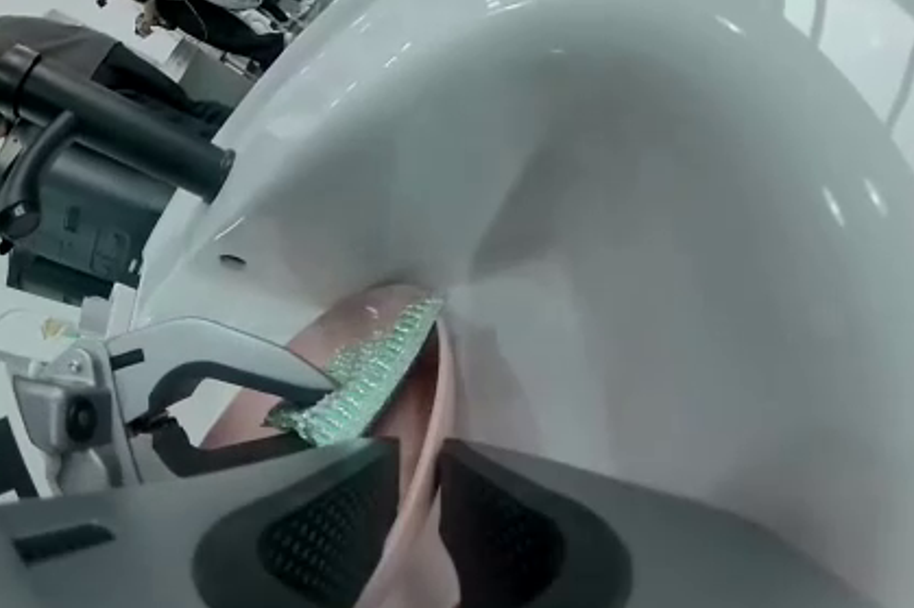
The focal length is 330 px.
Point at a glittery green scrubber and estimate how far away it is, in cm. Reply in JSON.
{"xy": [369, 371], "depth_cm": 15.2}
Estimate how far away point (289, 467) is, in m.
0.08
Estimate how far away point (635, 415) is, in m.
0.12
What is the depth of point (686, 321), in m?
0.11
